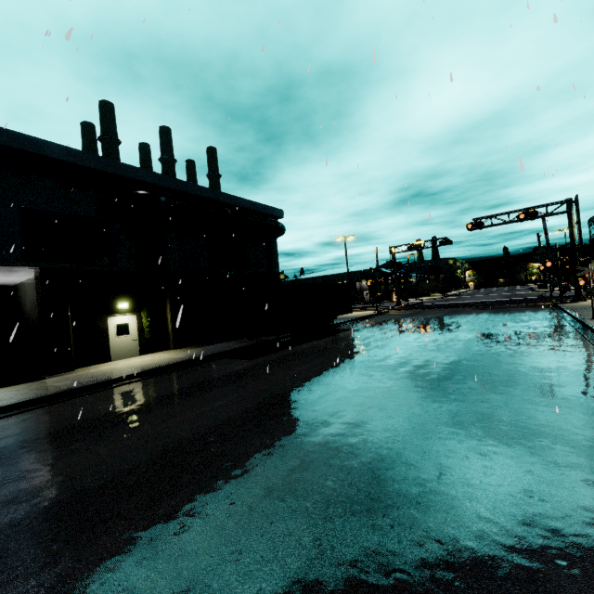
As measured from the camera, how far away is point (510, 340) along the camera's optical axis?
13344mm

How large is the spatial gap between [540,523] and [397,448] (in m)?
2.07

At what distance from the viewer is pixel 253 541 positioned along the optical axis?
3.42 m

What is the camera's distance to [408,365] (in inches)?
418

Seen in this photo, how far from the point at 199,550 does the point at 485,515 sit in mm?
3344

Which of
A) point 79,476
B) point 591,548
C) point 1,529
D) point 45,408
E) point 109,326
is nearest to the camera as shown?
point 591,548

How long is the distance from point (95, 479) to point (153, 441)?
1.33 m

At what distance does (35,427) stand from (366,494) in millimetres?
8687

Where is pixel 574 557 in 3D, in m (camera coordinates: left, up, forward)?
(-2.68, -2.52, 2.88)

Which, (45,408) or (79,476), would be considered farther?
(45,408)

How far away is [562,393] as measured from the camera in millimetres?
6824

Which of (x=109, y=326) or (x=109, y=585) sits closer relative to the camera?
(x=109, y=585)

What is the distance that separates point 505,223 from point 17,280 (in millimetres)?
37694

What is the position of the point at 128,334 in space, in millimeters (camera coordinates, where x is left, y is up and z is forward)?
(9509, -2122, 16766)

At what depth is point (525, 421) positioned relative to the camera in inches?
223

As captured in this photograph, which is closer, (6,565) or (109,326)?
(6,565)

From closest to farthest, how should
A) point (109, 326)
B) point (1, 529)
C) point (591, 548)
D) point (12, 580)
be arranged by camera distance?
point (591, 548), point (12, 580), point (1, 529), point (109, 326)

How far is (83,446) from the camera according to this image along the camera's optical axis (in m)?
6.35

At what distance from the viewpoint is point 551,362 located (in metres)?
9.37

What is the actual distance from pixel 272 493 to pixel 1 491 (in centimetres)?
463

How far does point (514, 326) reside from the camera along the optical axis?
1714cm

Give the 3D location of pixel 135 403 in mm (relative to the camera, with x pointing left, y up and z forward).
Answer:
(4959, -3254, 9094)

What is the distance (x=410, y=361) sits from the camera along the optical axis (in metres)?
11.1
